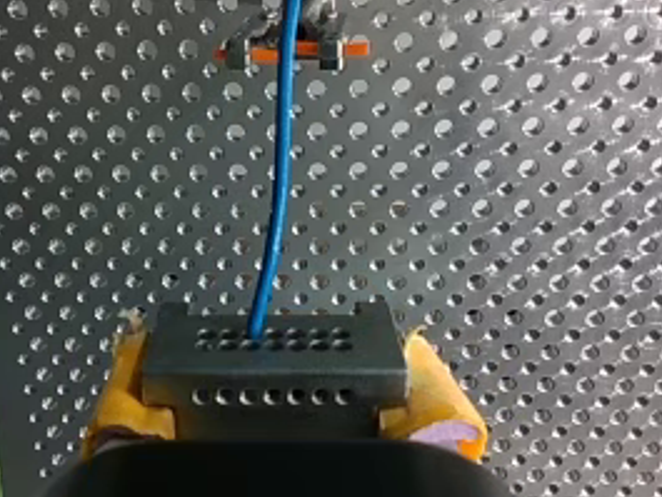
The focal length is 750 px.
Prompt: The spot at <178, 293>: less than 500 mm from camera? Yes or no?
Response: yes

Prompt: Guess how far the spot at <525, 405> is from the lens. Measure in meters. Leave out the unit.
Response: 0.423

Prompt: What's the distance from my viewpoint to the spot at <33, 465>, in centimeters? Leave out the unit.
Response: 44.6

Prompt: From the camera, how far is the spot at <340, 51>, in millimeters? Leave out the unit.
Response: 192

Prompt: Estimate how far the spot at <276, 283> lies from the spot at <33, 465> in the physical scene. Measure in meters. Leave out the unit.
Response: 0.197

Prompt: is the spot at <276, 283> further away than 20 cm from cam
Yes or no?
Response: yes

